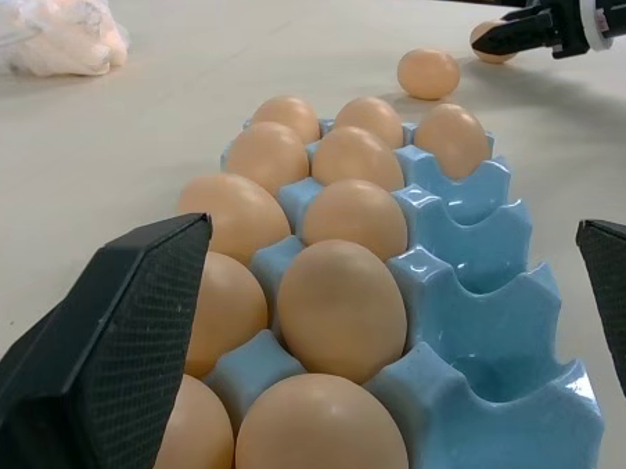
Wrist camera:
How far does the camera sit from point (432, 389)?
14.4 cm.
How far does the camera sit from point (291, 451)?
12.2 cm.
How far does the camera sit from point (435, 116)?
27.7 cm.
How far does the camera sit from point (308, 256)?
16.7 cm.
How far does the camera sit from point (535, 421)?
14.7 cm.
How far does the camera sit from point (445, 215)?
22.4 cm.
